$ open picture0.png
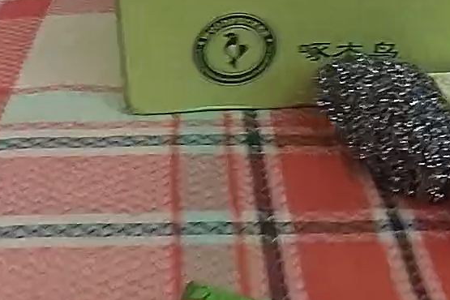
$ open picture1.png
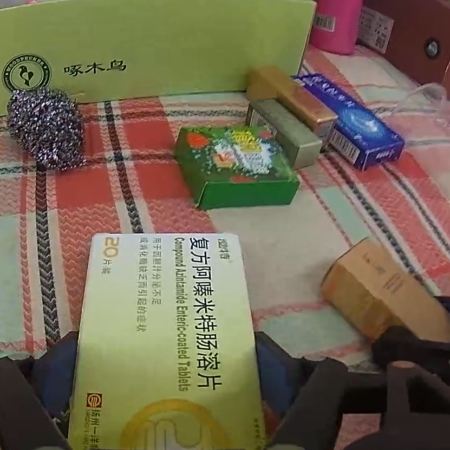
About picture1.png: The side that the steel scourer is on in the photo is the left.
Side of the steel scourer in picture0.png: right.
